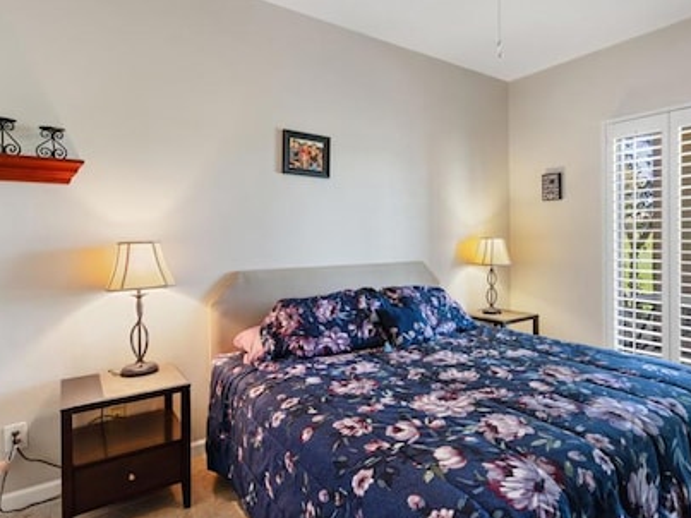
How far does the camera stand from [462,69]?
392 centimetres

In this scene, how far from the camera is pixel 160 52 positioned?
2.74 meters

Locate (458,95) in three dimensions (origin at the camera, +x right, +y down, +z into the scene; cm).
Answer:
(101, -145, 391)

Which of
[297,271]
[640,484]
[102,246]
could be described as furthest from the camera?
[297,271]

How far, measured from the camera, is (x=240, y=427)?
226 centimetres

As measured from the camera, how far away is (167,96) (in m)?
2.77

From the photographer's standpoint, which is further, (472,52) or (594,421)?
(472,52)

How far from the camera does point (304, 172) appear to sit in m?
3.19

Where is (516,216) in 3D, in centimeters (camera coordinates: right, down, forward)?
(164, -41, 421)

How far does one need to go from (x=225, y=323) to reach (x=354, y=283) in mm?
906

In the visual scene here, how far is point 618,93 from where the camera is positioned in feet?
10.8

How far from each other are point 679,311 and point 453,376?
2044 mm

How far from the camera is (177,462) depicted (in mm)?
2387

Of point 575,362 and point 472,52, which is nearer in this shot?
point 575,362

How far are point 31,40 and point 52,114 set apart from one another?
1.19 feet

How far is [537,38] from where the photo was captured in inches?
129

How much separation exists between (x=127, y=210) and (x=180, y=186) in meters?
0.30

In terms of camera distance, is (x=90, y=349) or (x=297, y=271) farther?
(x=297, y=271)

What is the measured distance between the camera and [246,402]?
2.26 metres

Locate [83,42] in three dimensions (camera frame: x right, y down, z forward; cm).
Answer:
(-133, -114, 255)

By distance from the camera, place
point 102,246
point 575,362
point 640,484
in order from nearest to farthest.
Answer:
point 640,484
point 575,362
point 102,246

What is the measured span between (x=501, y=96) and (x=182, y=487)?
3.89 m

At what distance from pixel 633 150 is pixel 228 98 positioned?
115 inches
